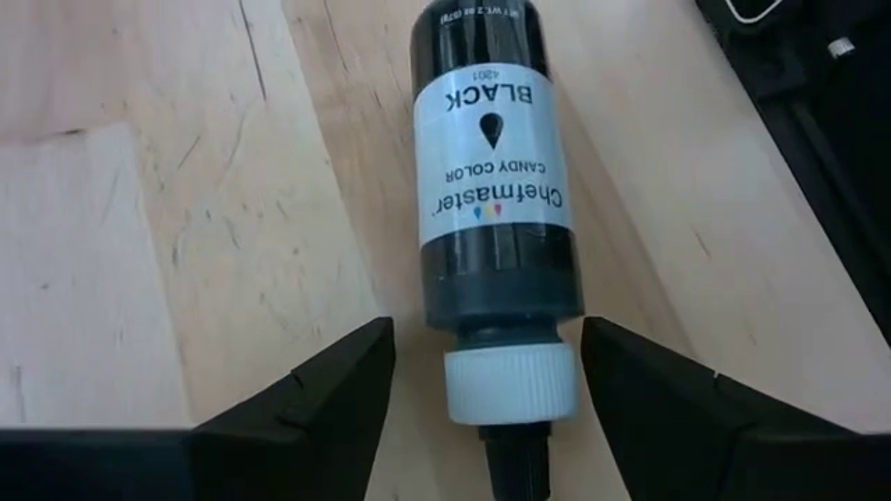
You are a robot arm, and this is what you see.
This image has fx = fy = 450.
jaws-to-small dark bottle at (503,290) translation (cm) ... 0.0 right, 2.0 up, 1.8 back
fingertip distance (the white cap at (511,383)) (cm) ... 2.7
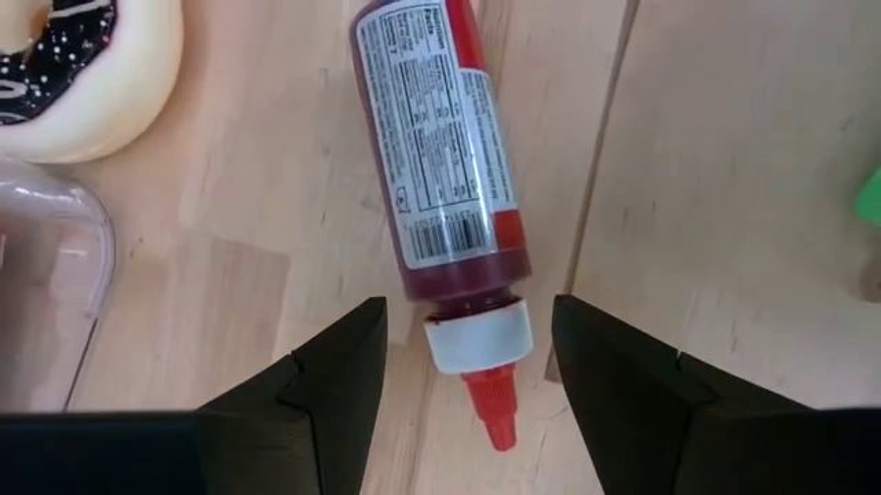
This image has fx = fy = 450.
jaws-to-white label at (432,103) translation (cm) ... 1.2 left, 4.9 up, 1.9 forward
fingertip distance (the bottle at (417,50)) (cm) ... 6.8
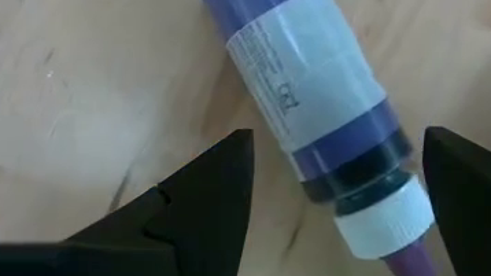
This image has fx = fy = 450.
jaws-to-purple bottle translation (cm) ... 0.8 left, 0.9 up, 1.4 forward
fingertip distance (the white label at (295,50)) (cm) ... 3.1
